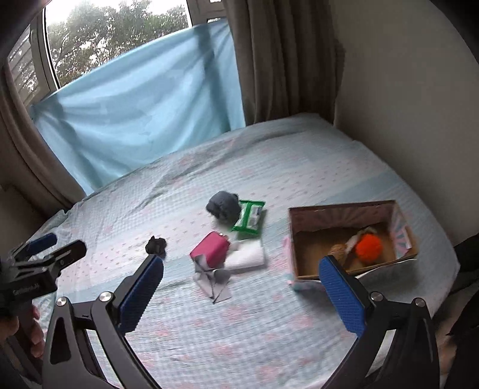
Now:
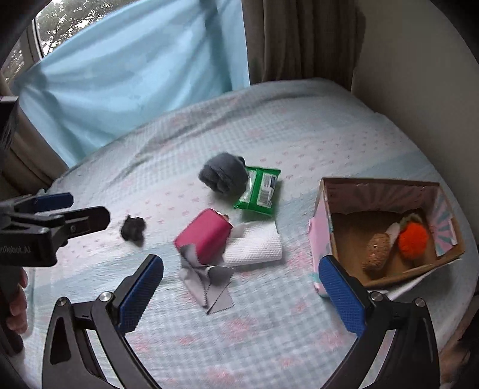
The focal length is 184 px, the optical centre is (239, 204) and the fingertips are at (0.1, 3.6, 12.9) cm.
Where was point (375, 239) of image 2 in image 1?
[333, 248]
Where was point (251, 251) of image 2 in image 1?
[243, 259]
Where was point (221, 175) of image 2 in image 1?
[222, 208]
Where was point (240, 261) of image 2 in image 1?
[235, 266]
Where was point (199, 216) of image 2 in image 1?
[206, 237]
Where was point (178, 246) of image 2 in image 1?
[192, 257]
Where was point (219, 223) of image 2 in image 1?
[220, 241]
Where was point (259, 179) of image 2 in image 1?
[248, 209]
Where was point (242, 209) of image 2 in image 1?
[237, 231]
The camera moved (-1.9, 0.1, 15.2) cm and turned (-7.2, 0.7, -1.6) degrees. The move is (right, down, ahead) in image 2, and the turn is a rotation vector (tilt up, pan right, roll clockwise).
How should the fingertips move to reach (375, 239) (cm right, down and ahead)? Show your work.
Same point in image 1: (333, 248)
Lens distortion: too large to triangulate
Depth ≈ 24.8 cm
Right of the camera ≈ 23.6 cm
Down from the camera ≈ 6.0 cm
From the fingertips = (right, down, depth) - fingertips = (23.6, 6.0, 24.8) - (0.1, 3.6, 12.9) = (23.5, 2.4, 11.9) cm
Would the fingertips close on that exact spot? no
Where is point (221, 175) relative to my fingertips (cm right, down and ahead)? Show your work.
Same point in image 1: (222, 208)
Lens distortion: small
Corrected for the turn = (222, 208) rotated by (7.2, -0.7, 1.6) degrees = (220, 184)
Parallax in y = 184 - 175 = 9 px, too small to triangulate
Depth ≈ 34.6 cm
Right of the camera ≈ -3.3 cm
Down from the camera ≈ -5.6 cm
From the fingertips = (right, down, depth) - fingertips = (-3.3, -5.6, 34.6) - (0.1, 3.6, 12.9) = (-3.4, -9.2, 21.7) cm
Would the fingertips close on that exact spot? no
